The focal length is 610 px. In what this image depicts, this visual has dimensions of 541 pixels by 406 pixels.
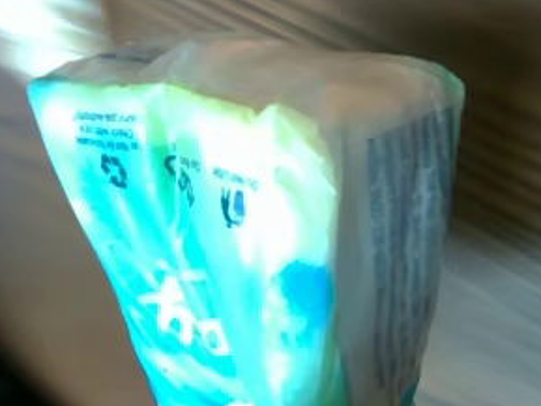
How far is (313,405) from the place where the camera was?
64 mm

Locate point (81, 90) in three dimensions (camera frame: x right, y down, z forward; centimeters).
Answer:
(-2.3, -1.4, 7.9)

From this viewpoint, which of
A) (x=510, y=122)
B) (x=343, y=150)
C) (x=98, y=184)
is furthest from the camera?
(x=510, y=122)

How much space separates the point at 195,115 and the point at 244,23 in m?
0.097

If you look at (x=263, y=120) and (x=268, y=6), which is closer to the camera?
(x=263, y=120)

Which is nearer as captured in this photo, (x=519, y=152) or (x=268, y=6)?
(x=519, y=152)

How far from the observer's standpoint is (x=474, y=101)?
0.382 ft

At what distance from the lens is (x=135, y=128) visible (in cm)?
7.4

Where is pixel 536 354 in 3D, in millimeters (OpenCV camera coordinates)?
(59, 34, 128)

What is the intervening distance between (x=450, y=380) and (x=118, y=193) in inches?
4.16

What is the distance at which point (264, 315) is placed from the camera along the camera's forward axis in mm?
62

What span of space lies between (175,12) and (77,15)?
0.047 m

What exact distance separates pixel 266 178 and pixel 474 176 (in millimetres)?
76

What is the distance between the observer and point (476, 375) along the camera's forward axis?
0.467 ft

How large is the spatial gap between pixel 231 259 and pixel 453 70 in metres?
0.074

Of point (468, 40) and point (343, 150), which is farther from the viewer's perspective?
point (468, 40)

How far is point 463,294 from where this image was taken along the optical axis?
136 mm

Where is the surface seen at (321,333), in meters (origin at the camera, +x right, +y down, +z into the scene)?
(0.005, 0.013, 0.061)

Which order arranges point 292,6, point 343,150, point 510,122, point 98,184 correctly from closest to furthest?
point 343,150 < point 98,184 < point 510,122 < point 292,6

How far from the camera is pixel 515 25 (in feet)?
0.346

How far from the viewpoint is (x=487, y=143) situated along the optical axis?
11.8 cm

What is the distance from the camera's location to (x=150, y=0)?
7.00 inches

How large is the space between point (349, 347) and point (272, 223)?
0.016m
